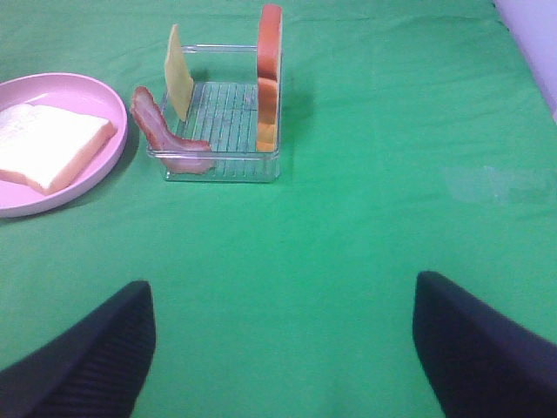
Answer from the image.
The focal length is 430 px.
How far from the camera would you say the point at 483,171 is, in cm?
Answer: about 48.1 cm
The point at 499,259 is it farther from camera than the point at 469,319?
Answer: yes
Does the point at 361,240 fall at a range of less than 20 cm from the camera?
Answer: no
